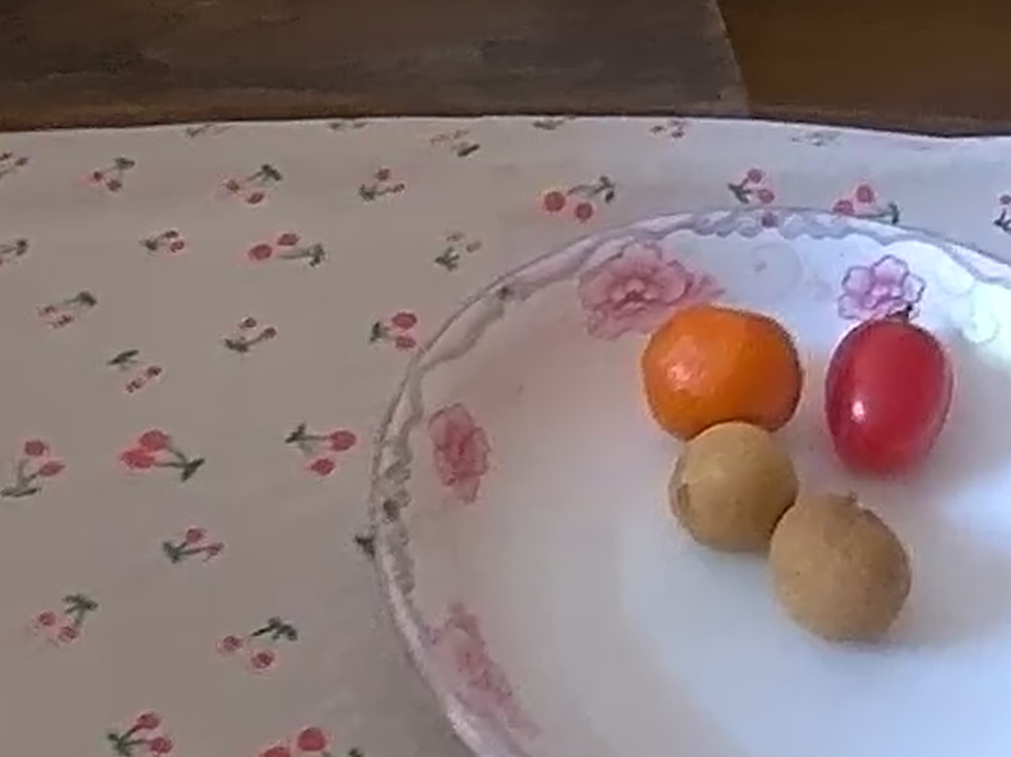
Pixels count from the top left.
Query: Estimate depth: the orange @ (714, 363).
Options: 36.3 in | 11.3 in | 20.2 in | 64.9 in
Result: 11.3 in
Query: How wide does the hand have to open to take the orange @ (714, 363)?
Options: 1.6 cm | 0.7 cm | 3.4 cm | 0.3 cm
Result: 3.4 cm
